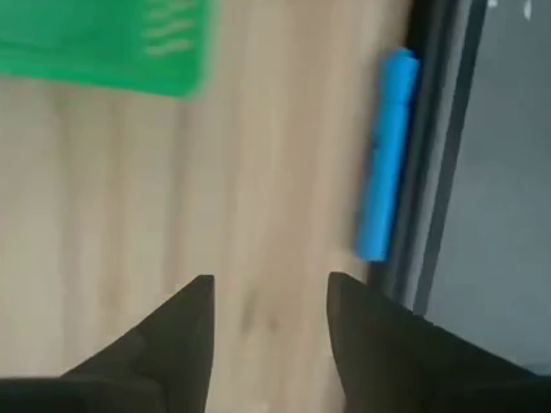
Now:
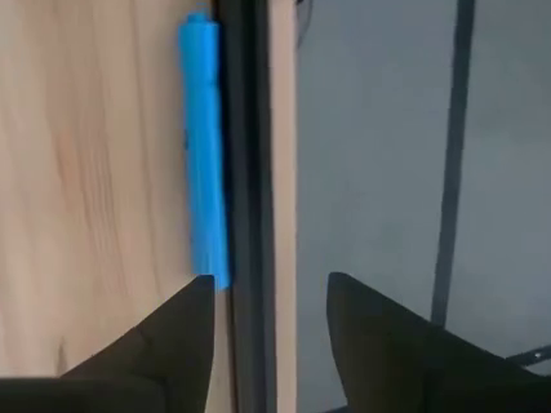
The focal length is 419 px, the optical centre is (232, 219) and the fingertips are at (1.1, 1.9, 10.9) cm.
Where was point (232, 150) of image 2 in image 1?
[407, 156]
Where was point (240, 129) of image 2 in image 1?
[416, 141]
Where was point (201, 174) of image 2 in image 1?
[383, 171]
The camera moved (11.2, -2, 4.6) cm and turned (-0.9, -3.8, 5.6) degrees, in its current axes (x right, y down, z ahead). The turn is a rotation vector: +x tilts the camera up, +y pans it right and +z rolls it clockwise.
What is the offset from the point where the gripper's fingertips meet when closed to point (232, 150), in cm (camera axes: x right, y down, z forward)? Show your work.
In image 1: (407, 156)
Lens distortion: small
Without the rotation = (407, 156) rotated by (0.9, 3.8, -5.6) degrees = (433, 129)
Shift in x = 433 − 232 = 201 px
Pixels from centre = 433 − 232 = 201 px
Depth = (focal length × move right − pixels from centre × move ahead) / shift = (419 × 11.2 − 201 × 4.6) / 201 = (4692.8 − 924.6) / 201 = 3768.2 / 201 = 18.7 cm
Right of the camera = (x − centre x) × depth / focal length = (232 − 232) × 18.7 / 419 = 0.0 cm
Down from the camera = (y − centre y) × depth / focal length = (150 − 219) × 18.7 / 419 = -3.1 cm
Offset = (right, down, depth) − fingertips = (0.0, -3.1, 18.7) − (1.1, 1.9, 10.9) = (-1.1, -5.0, 7.8) cm
If I closed now, would that point be between the fingertips? no
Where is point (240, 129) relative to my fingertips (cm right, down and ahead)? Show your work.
In image 1: (416, 141)
Lens distortion: small
Without the rotation = (416, 141) rotated by (0.9, 3.8, -5.6) degrees = (442, 112)
Shift in x = 442 − 240 = 202 px
Pixels from centre = 442 − 232 = 210 px
Depth = (focal length × move right − pixels from centre × move ahead) / shift = (419 × 11.2 − 210 × 4.6) / 202 = (4692.8 − 966) / 202 = 3726.8 / 202 = 18.4 cm
Right of the camera = (x − centre x) × depth / focal length = (240 − 232) × 18.4 / 419 = 0.4 cm
Down from the camera = (y − centre y) × depth / focal length = (129 − 219) × 18.4 / 419 = -4.0 cm
Offset = (right, down, depth) − fingertips = (0.4, -4.0, 18.4) − (1.1, 1.9, 10.9) = (-0.7, -5.9, 7.5) cm
If I closed now, would that point be between the fingertips? no
